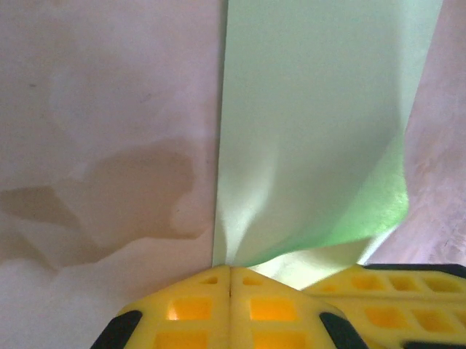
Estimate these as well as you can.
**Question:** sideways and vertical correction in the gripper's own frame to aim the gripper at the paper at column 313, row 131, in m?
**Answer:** 0.027 metres right, then 0.044 metres up

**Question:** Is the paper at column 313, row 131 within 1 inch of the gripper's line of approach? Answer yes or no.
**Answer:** no

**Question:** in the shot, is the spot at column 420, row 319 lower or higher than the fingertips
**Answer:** lower

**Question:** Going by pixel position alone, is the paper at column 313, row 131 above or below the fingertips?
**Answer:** above

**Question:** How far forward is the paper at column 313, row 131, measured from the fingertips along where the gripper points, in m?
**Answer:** 0.021 metres

